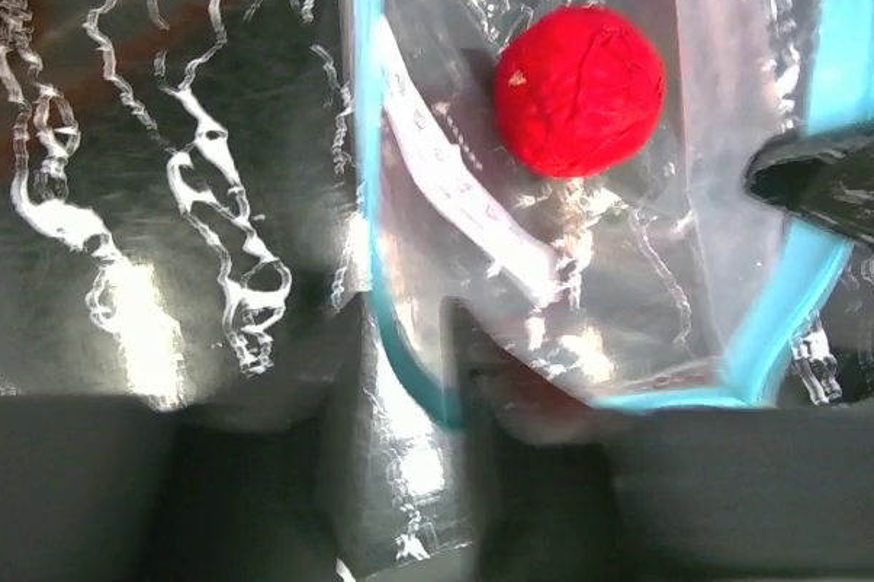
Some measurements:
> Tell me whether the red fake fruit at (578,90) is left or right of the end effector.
Right.
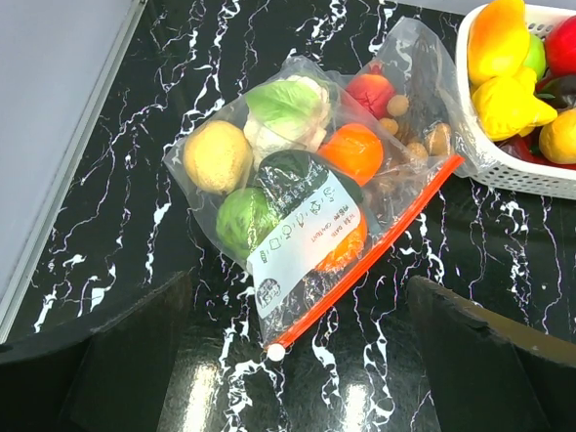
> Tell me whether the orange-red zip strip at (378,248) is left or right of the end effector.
Right.
